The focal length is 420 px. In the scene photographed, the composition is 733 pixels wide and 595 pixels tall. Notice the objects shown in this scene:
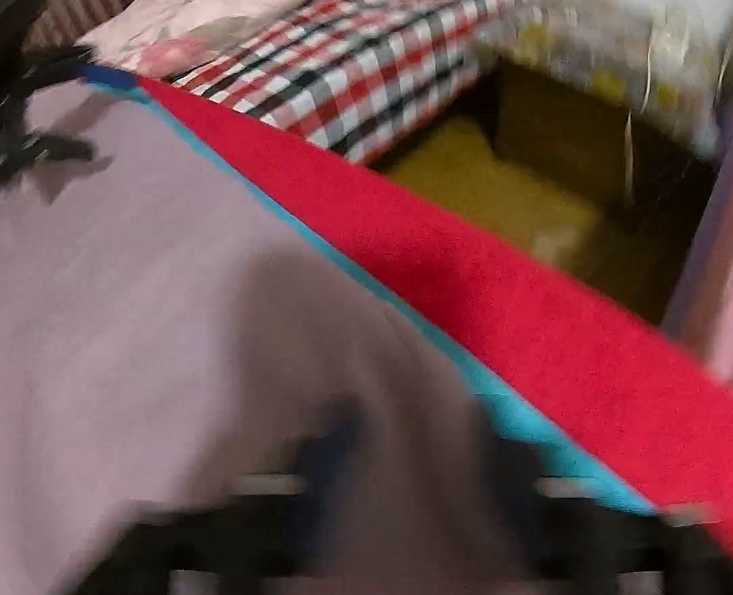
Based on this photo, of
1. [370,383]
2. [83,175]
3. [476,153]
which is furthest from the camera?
[476,153]

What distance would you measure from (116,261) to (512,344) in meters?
0.217

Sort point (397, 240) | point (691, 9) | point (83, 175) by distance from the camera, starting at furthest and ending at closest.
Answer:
point (691, 9) > point (83, 175) > point (397, 240)

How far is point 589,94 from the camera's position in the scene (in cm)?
66.3

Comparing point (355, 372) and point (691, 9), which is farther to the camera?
point (691, 9)

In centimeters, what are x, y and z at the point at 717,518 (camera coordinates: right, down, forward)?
(12.7, 8.3, 9.6)

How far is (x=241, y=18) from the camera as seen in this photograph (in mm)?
743

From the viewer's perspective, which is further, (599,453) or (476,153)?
(476,153)

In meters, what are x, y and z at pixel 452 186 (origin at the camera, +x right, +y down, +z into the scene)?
(0.214, -0.281, 1.017)

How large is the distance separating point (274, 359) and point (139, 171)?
0.642 feet

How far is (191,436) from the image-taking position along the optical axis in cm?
15.3

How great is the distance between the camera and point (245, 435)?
0.496 ft

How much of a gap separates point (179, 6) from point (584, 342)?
1497 millimetres

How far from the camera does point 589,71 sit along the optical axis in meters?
0.640

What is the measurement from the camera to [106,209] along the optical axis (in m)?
0.245

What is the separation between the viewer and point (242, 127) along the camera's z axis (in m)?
0.282

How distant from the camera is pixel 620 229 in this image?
2.794 feet

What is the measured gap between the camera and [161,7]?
1.007 metres

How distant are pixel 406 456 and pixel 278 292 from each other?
89 mm

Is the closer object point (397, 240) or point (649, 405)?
point (649, 405)

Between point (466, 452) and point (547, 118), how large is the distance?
872 millimetres

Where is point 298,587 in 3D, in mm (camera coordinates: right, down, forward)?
(-26, 98, 116)

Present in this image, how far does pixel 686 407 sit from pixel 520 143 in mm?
924
